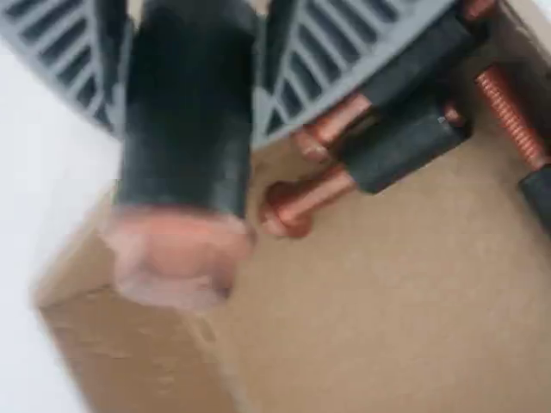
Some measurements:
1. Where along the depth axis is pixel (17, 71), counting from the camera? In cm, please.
21.7 cm
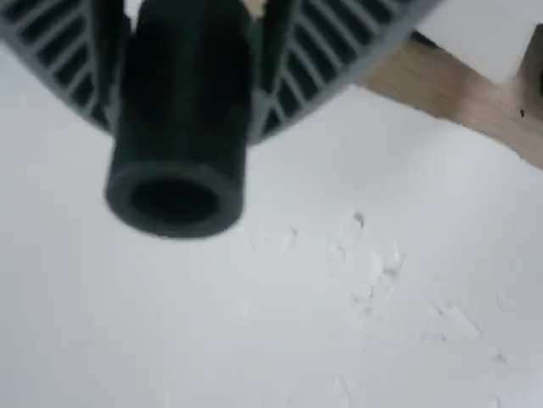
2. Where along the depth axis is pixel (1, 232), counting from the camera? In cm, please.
23.0 cm
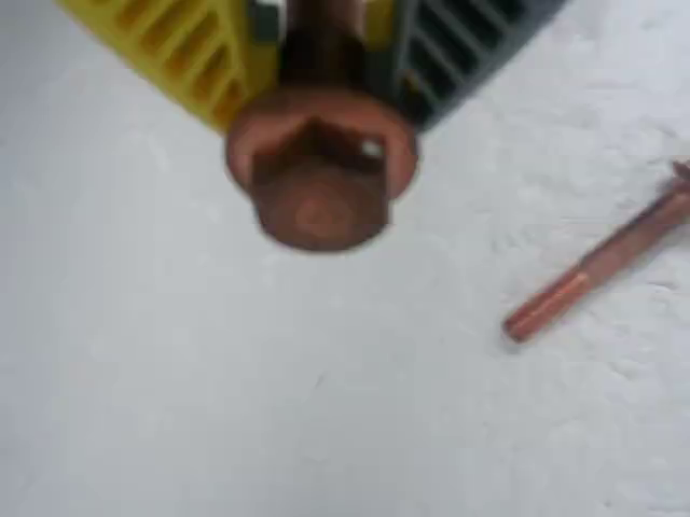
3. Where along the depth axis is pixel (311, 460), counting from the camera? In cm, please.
29.3 cm
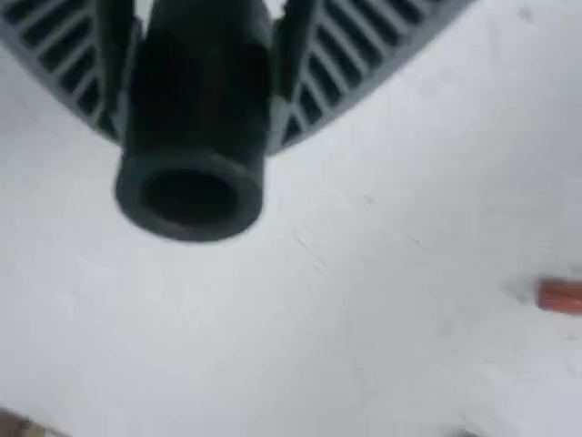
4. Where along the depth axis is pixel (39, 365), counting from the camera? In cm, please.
22.0 cm
